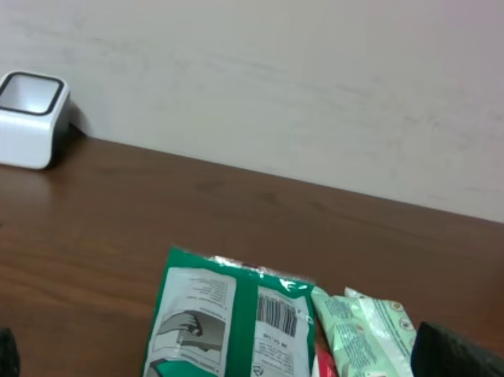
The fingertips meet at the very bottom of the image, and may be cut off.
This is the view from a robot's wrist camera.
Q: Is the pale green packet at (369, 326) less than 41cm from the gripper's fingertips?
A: yes
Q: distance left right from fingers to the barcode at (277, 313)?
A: right 5.7cm
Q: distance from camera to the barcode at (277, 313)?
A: about 32.8cm
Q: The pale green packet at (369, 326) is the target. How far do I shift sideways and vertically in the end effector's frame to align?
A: right 13.4cm and down 14.9cm
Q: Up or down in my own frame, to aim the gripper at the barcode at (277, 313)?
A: down
